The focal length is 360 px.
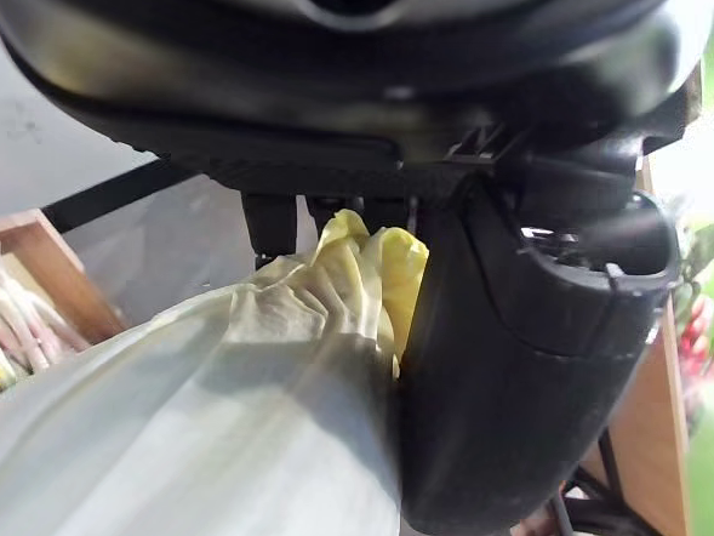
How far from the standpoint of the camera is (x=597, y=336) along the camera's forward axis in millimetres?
44

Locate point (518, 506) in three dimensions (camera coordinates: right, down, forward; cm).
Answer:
(2.9, 4.3, 6.1)

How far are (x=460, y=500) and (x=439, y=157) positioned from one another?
0.196 feet

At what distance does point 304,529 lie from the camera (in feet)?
0.176

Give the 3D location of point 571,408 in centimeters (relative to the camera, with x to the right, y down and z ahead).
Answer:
(3.1, 2.0, 5.0)

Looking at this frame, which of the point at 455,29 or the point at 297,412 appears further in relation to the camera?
the point at 297,412

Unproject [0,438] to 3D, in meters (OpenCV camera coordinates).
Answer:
(-0.057, 0.027, 0.059)

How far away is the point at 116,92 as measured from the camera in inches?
1.87

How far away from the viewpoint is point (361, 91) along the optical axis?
0.043 m

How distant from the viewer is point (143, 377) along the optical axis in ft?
0.223

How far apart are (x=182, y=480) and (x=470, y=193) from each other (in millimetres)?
61

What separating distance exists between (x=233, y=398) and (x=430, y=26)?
0.207 feet

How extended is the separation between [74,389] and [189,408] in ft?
0.068

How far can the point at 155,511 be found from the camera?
52 millimetres

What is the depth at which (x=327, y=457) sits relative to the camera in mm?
61

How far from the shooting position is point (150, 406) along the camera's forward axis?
0.064 meters

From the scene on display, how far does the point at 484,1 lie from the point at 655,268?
0.127 ft

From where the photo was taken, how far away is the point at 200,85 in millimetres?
45

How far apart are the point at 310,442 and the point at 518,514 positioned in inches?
1.61

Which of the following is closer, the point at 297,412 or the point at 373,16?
the point at 373,16
